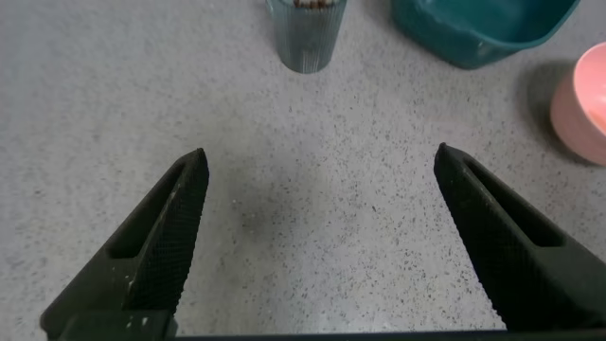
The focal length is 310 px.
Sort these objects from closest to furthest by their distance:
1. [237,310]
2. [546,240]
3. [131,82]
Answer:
[546,240]
[237,310]
[131,82]

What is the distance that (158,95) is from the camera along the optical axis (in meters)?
0.387

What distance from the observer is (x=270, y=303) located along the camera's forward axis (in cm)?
30.5

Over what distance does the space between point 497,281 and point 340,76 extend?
34.8 centimetres

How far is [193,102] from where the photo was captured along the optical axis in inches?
15.10

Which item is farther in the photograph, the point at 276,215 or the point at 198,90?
the point at 198,90

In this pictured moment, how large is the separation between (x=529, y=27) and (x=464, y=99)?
0.428ft

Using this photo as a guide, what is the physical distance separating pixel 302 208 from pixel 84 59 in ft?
1.161

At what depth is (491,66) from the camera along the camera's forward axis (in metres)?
0.408

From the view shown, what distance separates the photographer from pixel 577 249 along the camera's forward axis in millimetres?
75

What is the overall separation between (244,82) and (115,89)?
16.5 centimetres

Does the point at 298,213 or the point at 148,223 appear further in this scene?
the point at 298,213

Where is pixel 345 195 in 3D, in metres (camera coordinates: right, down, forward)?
(0.054, 0.029, 0.344)

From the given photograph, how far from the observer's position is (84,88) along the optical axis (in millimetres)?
389

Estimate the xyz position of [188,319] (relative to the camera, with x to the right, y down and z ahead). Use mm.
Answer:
(-106, 148, 299)

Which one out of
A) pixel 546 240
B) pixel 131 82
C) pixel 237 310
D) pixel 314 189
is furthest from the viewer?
pixel 131 82

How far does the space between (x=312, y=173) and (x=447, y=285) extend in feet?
0.600

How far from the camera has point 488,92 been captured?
15.49 inches

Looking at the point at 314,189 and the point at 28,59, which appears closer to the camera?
the point at 314,189

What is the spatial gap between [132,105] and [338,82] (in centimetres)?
26.3

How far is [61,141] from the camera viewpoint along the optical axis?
1.191 feet

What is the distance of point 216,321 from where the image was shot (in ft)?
0.980

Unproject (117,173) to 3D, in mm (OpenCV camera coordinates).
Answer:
(-206, 5, 349)
